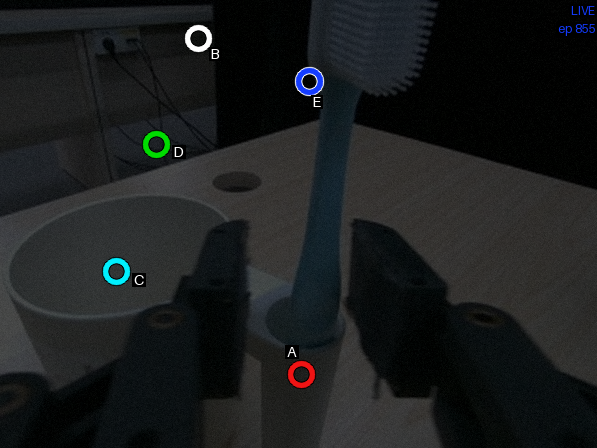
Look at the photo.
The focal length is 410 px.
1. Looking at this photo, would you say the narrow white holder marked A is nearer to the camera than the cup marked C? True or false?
true
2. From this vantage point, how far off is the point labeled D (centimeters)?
191.3
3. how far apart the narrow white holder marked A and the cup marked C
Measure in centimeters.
10.6
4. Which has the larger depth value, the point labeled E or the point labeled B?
point labeled B
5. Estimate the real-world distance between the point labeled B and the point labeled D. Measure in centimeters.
56.5
